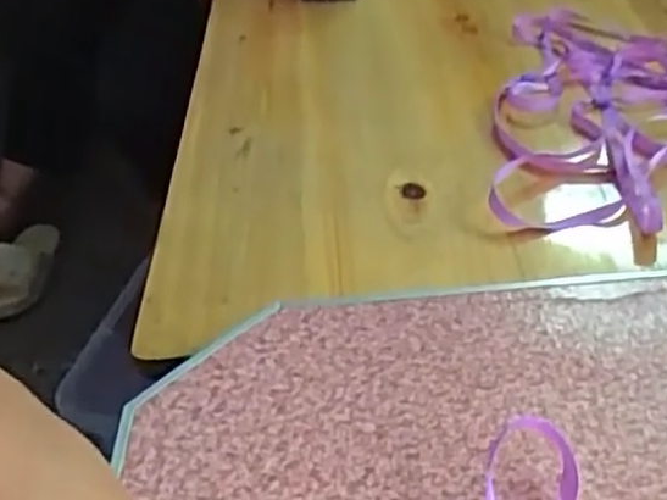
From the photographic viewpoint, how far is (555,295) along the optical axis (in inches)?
17.76

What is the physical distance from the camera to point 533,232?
1.779 feet

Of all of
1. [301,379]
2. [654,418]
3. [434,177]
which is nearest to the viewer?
[654,418]

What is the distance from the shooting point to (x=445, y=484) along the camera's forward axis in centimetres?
36.3

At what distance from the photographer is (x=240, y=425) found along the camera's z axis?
40.5 cm

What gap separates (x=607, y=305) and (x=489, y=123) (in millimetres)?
264

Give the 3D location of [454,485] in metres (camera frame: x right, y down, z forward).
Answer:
(0.054, 0.107, 0.362)

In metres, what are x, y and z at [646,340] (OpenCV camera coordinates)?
(0.167, 0.048, 0.414)

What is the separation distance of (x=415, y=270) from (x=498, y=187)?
0.081 meters

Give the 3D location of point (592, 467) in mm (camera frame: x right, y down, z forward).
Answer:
(119, 101, 359)

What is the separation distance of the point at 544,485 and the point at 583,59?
0.454m

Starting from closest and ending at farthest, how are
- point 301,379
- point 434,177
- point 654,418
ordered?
point 654,418 < point 301,379 < point 434,177

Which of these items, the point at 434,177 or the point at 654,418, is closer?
the point at 654,418

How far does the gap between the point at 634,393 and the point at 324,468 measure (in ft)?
0.514

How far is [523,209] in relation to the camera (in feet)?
1.834

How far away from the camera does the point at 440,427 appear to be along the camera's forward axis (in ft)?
1.271

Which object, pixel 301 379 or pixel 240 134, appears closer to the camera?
pixel 301 379

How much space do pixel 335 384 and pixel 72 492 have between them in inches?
5.59

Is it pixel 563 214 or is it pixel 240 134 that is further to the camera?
pixel 240 134

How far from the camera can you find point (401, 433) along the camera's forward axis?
15.30 inches

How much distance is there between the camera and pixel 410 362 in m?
0.425

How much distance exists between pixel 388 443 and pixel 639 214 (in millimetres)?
258

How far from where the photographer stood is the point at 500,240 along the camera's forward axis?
1.780ft
